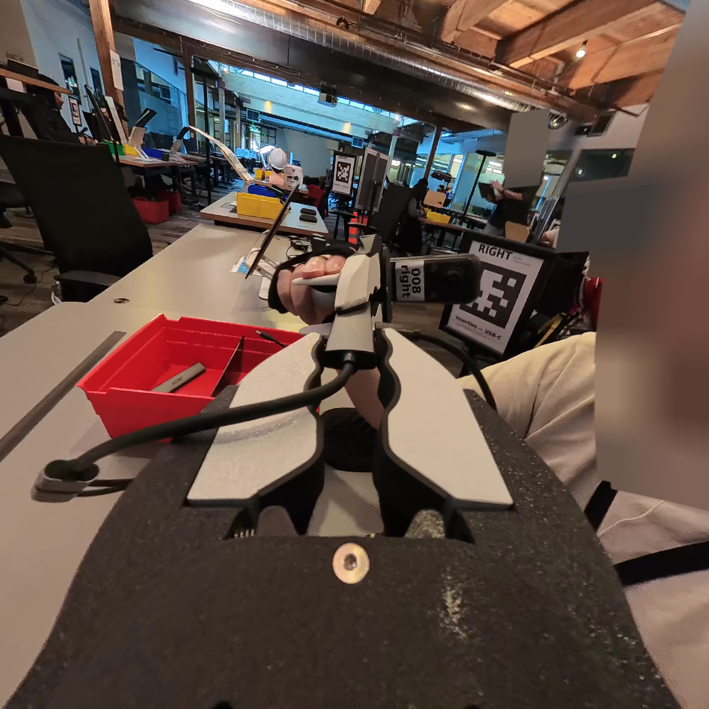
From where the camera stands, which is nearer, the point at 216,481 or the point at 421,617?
the point at 421,617

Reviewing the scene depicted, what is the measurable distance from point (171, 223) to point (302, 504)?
16.808 ft

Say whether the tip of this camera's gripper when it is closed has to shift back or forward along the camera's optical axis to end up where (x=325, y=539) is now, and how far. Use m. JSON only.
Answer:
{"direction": "back", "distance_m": 0.092}

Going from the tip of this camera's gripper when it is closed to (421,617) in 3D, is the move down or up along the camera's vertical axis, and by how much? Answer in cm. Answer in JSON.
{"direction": "down", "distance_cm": 4.7}

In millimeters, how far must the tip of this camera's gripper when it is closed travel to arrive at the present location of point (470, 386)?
322

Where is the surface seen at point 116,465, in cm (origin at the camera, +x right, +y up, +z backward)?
(-30.7, -14.3, -38.5)

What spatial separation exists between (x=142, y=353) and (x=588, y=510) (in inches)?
24.80

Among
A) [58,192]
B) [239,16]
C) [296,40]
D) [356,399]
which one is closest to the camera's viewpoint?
[356,399]

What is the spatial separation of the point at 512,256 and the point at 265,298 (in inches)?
29.27

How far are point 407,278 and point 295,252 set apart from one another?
1.394 metres

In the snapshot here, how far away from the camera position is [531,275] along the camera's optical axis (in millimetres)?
727

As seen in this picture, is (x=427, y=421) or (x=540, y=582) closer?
(x=540, y=582)

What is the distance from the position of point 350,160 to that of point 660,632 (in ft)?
9.764

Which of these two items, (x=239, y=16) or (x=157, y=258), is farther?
(x=239, y=16)

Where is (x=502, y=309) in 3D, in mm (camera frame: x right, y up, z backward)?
(400, 122, -807)

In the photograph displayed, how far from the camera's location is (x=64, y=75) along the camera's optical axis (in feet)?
14.691

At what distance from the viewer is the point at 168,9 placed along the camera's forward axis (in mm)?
4312

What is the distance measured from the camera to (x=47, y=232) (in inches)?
40.61

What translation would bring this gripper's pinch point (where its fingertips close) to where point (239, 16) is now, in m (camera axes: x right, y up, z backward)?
(-1.598, 4.713, -4.006)

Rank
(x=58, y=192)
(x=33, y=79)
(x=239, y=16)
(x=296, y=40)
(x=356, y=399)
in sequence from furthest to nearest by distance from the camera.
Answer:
(x=296, y=40)
(x=239, y=16)
(x=33, y=79)
(x=58, y=192)
(x=356, y=399)

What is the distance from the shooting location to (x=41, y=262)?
235.6 cm

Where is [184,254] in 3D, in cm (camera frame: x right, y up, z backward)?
(-70.1, 41.3, -122.7)

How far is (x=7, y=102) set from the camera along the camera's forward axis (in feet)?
6.774

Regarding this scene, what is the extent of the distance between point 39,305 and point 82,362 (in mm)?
2038

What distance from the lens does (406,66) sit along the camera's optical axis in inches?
186.48

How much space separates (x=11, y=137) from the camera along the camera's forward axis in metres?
0.939

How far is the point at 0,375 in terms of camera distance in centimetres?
47.2
